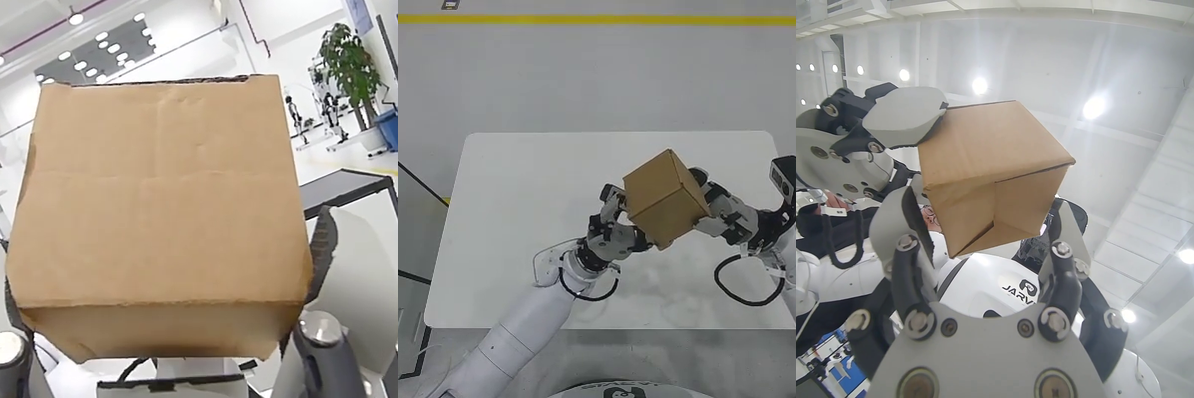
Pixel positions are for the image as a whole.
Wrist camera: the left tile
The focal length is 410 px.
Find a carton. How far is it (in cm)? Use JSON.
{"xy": [157, 215], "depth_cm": 10.2}
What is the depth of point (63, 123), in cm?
11.6
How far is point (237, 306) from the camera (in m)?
0.095
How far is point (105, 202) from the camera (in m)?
0.104
